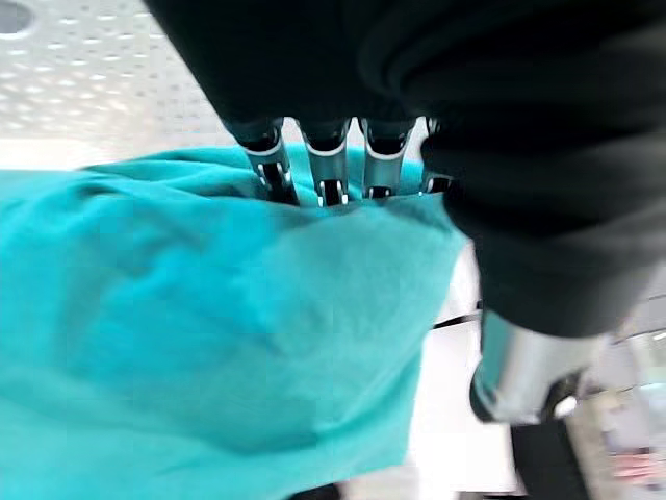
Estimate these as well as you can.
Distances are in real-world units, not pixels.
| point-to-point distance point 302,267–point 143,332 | 66 mm. |
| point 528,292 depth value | 64 mm. |
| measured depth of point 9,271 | 115 mm. |
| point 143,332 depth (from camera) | 122 mm. |
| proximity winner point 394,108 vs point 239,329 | Point 394,108. |
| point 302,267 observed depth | 126 mm. |
